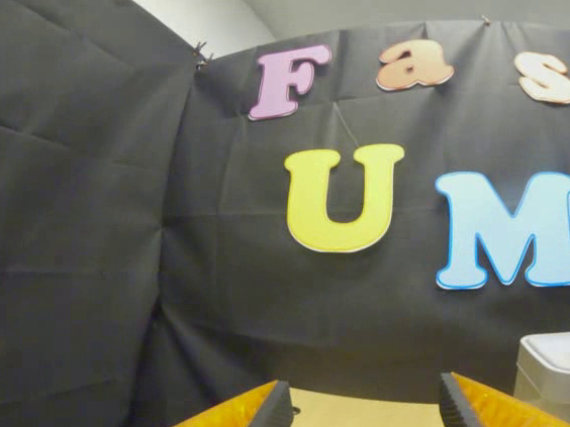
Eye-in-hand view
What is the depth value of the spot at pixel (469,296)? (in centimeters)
68.9
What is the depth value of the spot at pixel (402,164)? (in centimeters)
88.0
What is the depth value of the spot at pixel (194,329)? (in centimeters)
100.7
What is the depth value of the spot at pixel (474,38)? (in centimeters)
90.4
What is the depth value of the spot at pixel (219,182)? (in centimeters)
112.1
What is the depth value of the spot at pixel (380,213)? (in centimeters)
85.8
